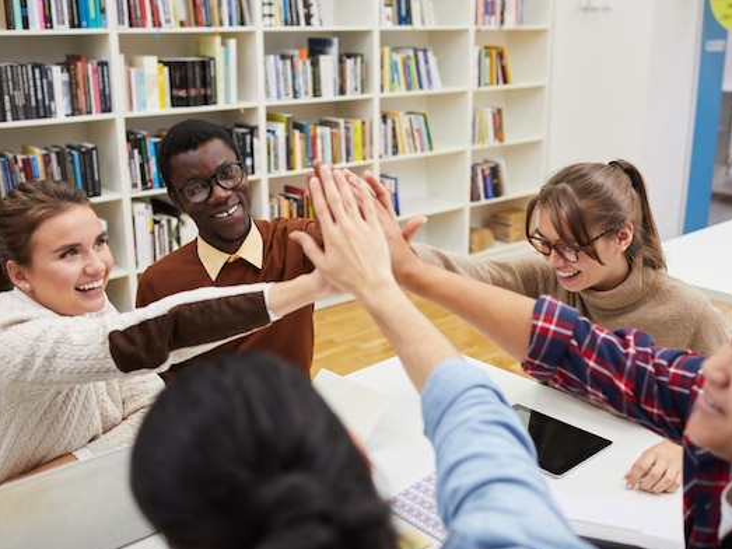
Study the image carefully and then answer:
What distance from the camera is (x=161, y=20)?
3727 millimetres

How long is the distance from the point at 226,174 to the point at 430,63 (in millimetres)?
3139

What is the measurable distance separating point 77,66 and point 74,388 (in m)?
2.39

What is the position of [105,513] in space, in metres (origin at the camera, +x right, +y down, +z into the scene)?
(-0.40, 0.37, 1.23)

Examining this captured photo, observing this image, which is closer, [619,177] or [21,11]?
[619,177]

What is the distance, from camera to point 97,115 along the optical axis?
11.9ft

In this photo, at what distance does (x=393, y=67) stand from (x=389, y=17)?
0.29m

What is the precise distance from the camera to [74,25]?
350 centimetres

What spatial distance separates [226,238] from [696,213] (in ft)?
14.6

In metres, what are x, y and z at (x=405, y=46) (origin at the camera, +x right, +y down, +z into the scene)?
(0.25, -1.42, 4.92)

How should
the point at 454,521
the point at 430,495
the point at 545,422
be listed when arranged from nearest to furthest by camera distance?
the point at 454,521, the point at 430,495, the point at 545,422

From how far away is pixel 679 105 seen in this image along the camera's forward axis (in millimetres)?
5225

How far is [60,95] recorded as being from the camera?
3536mm

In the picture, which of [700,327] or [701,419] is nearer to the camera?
[701,419]

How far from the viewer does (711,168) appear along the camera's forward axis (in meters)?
5.50

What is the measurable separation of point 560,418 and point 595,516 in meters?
0.45

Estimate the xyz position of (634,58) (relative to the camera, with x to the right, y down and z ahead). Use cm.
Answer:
(170, -137, 493)

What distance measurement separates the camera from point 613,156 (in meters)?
5.22

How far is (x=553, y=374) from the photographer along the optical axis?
4.28 ft

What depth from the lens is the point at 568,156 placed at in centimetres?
548

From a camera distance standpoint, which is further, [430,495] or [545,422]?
[545,422]

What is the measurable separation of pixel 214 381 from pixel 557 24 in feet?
16.8

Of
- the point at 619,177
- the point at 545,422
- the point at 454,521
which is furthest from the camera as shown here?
the point at 619,177
